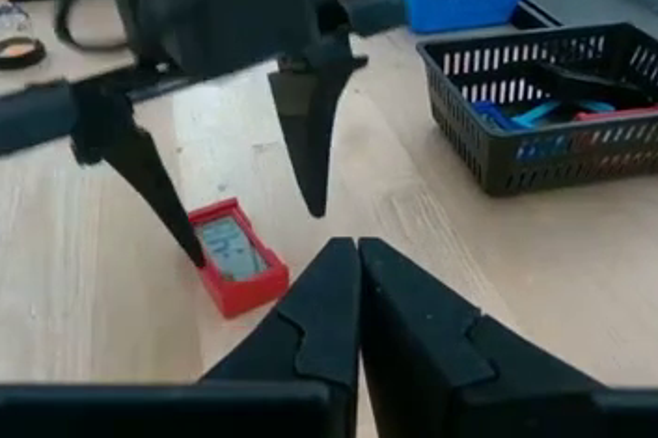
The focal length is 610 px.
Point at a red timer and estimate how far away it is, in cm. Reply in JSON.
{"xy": [245, 273], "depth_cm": 28.5}
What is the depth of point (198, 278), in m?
0.299
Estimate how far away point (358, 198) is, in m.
0.346
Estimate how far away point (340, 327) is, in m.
0.071
